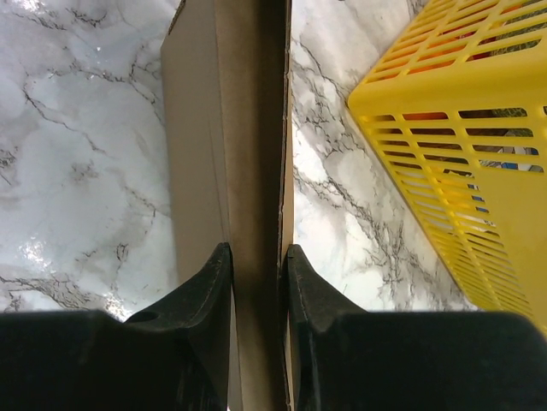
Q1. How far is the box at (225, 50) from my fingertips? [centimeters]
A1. I'd put it at 8.2 cm.

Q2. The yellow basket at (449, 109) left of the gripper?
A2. no

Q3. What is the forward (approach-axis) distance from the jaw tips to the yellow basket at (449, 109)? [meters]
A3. Looks like 0.107 m.

